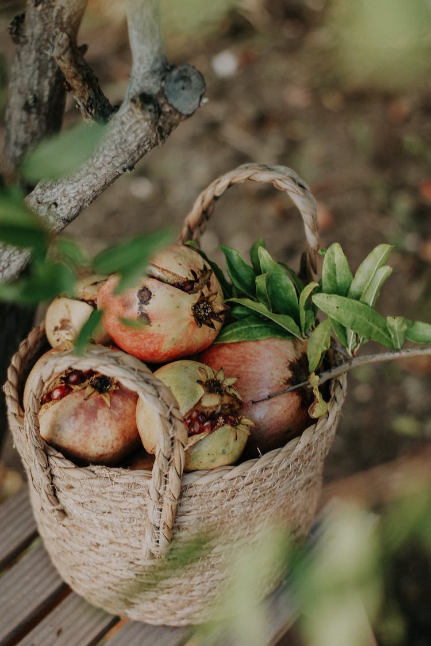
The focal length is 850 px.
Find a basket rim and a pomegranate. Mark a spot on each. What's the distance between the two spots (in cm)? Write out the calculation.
Basket rim: pixel (145, 475), depth ~ 57.0 cm
Pomegranate: pixel (166, 308), depth ~ 61.0 cm
Gap in the image plane ~ 11.4 cm
Depth gap = 61.0 - 57.0 = 4.0 cm
Total distance = sqrt(gap in the image plane**2 + depth gap**2) = sqrt(11.4**2 + 4.0**2) = 12.1 cm
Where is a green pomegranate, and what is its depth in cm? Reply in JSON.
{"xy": [200, 414], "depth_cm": 59.9}
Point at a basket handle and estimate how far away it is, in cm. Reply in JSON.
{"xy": [164, 449], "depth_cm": 54.2}
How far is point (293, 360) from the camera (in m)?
0.656
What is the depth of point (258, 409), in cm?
63.8
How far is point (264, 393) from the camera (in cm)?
64.0
